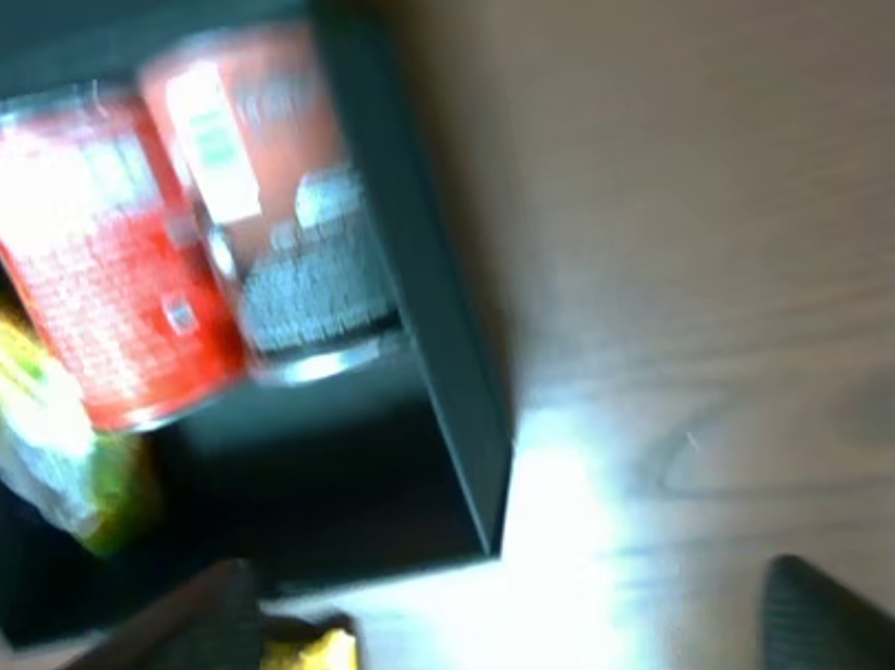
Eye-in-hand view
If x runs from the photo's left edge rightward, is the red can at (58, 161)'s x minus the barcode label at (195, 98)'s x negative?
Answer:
yes
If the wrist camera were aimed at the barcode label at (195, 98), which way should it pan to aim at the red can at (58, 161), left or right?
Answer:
left
